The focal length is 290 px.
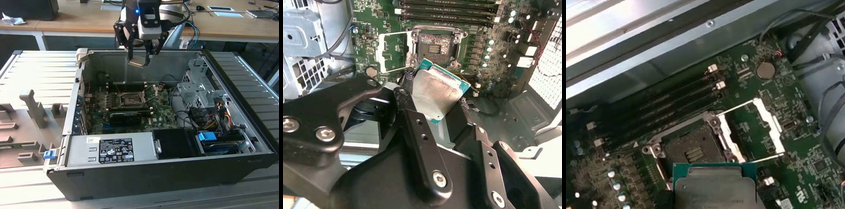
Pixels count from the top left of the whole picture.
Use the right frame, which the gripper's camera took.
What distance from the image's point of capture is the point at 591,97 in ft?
0.91

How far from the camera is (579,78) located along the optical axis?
0.602ft

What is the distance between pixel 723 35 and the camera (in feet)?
0.88

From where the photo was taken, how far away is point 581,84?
0.601ft

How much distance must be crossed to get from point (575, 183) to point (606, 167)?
4.0cm

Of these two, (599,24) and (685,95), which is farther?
(599,24)

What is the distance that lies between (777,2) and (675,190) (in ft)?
0.43

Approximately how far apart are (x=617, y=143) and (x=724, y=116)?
0.407ft

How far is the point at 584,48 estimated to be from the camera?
35.9 cm

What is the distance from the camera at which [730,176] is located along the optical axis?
16.1 centimetres

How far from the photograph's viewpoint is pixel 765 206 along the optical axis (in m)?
0.14

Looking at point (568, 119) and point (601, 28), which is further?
point (601, 28)

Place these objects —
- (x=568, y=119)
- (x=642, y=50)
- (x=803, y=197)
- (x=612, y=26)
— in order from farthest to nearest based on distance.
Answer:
(x=612, y=26) > (x=803, y=197) > (x=568, y=119) > (x=642, y=50)

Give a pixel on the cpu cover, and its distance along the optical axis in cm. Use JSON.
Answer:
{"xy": [759, 125], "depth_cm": 33.3}

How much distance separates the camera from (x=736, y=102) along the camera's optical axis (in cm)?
33.3

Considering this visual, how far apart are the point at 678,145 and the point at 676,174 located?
0.17 metres

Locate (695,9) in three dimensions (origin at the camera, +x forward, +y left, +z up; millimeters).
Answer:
(185, 6, 61)

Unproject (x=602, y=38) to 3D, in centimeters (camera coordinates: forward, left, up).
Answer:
(35.9, 12.9, 8.3)
